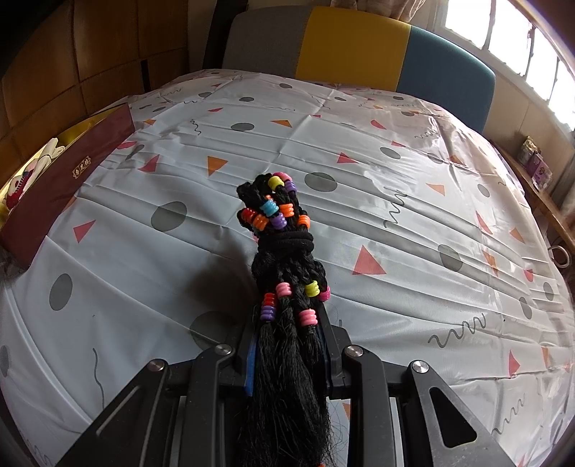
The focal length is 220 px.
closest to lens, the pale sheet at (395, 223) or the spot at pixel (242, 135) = pale sheet at (395, 223)
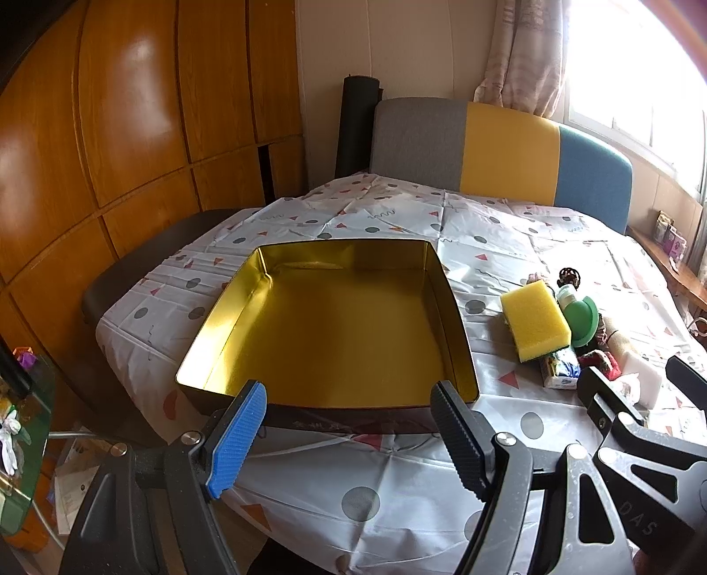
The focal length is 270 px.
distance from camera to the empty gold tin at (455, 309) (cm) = 27
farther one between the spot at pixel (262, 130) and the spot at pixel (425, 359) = spot at pixel (262, 130)
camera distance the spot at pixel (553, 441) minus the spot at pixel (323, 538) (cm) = 3
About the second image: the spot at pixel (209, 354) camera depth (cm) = 28
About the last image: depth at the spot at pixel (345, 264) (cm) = 43
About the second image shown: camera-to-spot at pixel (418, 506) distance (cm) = 17
